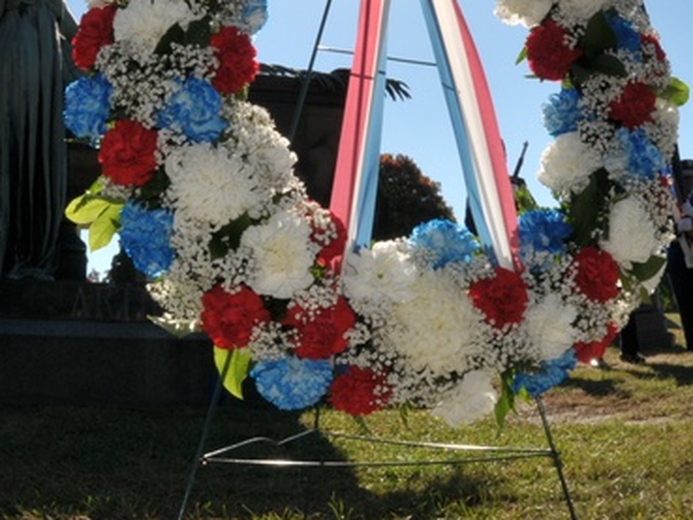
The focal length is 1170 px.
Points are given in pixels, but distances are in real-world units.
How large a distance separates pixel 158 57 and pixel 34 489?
2.84 metres

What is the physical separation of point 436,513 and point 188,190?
248 centimetres

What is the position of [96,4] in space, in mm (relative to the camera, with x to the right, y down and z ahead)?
(-845, -862, 3863)

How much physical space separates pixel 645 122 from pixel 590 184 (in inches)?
12.4

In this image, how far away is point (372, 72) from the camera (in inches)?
175

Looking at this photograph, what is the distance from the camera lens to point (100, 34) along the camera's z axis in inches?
150

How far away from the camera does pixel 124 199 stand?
149 inches

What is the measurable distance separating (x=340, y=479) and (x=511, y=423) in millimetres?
2138

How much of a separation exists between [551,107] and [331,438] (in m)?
3.02

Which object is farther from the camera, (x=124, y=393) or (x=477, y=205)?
(x=124, y=393)

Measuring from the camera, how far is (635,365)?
35.4 ft

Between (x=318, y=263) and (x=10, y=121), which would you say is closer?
(x=318, y=263)

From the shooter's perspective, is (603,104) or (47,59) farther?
(47,59)

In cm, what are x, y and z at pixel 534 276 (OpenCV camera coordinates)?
(61, 5, 390)

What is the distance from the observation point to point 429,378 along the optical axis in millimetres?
3736

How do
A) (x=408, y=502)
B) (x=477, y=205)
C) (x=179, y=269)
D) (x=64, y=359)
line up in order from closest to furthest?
(x=179, y=269), (x=477, y=205), (x=408, y=502), (x=64, y=359)

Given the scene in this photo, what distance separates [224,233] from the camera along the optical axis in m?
3.62

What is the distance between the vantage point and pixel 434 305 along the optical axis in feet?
12.0

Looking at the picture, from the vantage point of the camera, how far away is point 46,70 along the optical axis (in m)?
8.52

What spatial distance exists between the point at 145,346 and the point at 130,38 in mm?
4609

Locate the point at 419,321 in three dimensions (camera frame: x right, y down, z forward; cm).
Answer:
(22, 18, 364)

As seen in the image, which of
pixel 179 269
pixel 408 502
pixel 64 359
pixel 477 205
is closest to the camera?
pixel 179 269

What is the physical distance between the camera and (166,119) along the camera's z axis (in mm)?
3618
